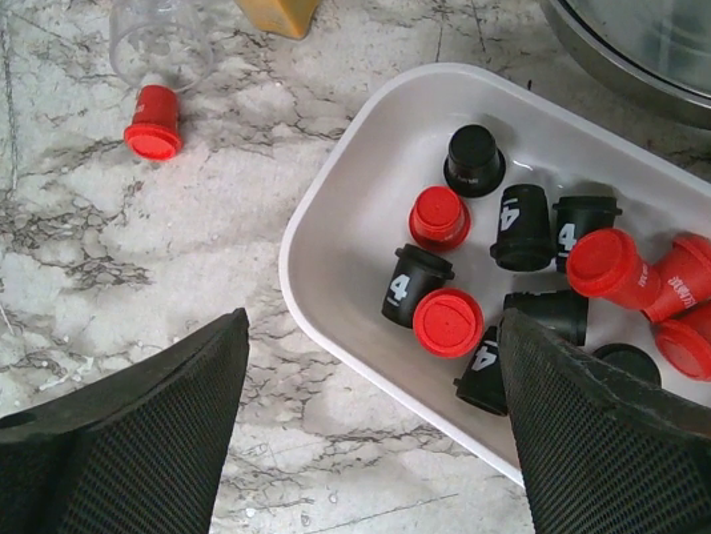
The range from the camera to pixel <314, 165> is 34.7cm.
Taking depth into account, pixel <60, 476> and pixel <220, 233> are 30.3cm apart.
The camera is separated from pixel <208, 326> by 13.0cm.
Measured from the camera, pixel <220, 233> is 35.8cm away.
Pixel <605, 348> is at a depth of 25.5cm.
